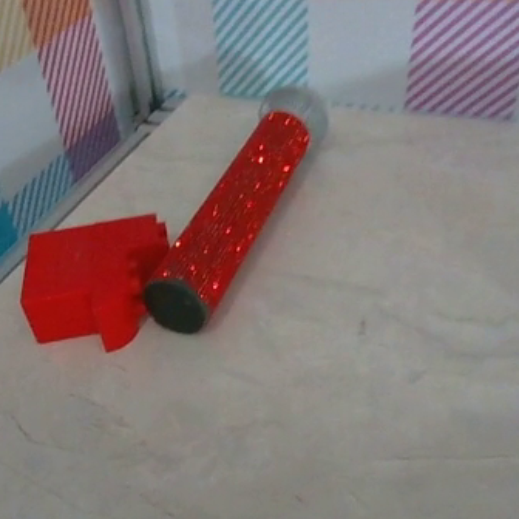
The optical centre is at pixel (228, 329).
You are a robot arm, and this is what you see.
What is the camera-relative position of the red glitter microphone, in cm, with the axes x right, y down, z forward?
Answer:
(-2.3, -1.9, 30.8)
